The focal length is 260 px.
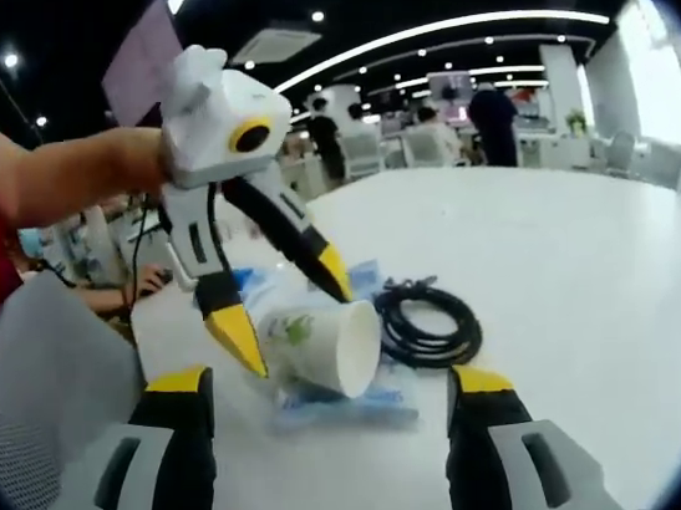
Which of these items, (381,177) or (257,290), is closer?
(257,290)

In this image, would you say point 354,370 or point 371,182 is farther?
point 371,182

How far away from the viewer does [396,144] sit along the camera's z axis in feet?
11.37

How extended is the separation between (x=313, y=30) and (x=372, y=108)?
4.666ft

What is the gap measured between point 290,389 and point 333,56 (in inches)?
194.23

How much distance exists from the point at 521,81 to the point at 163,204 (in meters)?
6.63

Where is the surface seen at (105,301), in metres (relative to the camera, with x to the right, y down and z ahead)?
(-0.524, 0.105, 0.409)

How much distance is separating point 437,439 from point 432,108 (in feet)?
9.75

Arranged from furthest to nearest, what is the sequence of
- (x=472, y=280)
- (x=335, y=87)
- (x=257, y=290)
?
(x=335, y=87)
(x=257, y=290)
(x=472, y=280)

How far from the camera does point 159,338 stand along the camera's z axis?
0.31m

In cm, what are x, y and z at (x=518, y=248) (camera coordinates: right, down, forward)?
(26.5, -1.0, 32.9)

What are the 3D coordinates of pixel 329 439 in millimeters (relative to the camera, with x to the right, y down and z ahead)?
(-6, 133, 156)

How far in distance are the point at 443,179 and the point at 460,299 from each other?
27.32 inches

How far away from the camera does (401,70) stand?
459.2 centimetres

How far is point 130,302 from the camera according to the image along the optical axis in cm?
44.3

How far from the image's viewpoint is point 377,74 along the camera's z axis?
4.73m

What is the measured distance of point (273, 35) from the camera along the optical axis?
2.25 m

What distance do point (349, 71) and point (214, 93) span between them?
19.697 ft

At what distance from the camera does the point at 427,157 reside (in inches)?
99.48

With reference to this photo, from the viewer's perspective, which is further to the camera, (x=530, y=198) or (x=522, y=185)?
(x=522, y=185)

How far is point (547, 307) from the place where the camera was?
0.21 metres

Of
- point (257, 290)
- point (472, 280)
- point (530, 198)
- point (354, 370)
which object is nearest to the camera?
point (354, 370)

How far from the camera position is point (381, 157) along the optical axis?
9.379 ft
